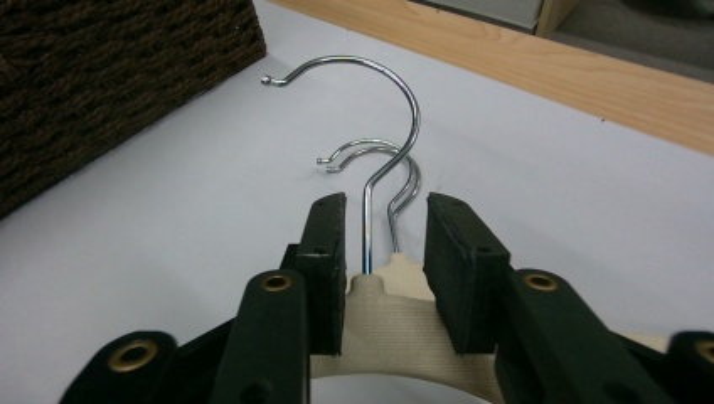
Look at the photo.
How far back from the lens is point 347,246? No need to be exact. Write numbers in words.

Eighteen centimetres.

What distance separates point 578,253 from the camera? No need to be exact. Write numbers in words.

Sixteen centimetres.

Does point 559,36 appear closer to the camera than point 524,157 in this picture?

Nope.

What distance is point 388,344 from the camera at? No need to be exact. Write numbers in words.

Nine centimetres.

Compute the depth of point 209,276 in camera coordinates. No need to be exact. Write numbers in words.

Eighteen centimetres.

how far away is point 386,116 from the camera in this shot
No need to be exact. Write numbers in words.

Twenty-three centimetres.

